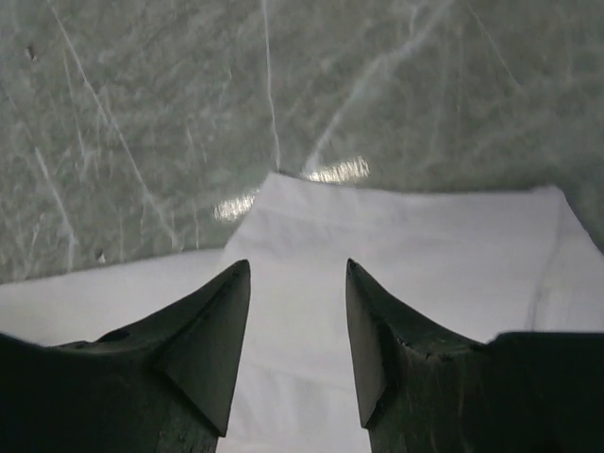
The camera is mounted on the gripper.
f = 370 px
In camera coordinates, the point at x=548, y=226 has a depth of 8.3 in.
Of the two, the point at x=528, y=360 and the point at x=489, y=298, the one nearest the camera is the point at x=528, y=360.
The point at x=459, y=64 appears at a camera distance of 8.4 in.
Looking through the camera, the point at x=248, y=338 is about 11.9 in away.
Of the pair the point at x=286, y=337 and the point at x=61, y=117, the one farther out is the point at x=61, y=117.
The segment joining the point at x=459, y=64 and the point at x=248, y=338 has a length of 9.7 in.
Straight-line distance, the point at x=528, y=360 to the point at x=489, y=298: 8.7 in.
